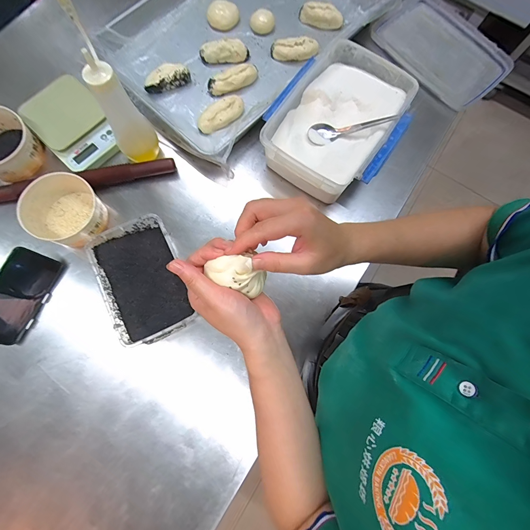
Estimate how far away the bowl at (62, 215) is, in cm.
54.8
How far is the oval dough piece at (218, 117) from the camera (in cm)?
63.0
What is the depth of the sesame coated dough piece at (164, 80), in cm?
64.5
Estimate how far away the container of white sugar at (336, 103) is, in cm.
58.7
